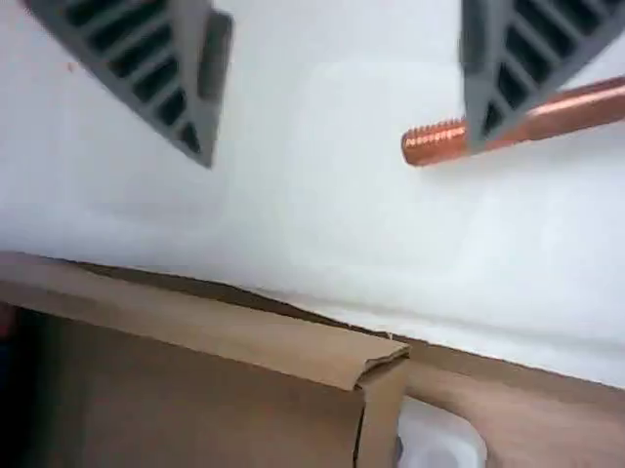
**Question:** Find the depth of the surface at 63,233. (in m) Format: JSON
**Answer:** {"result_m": 0.187}

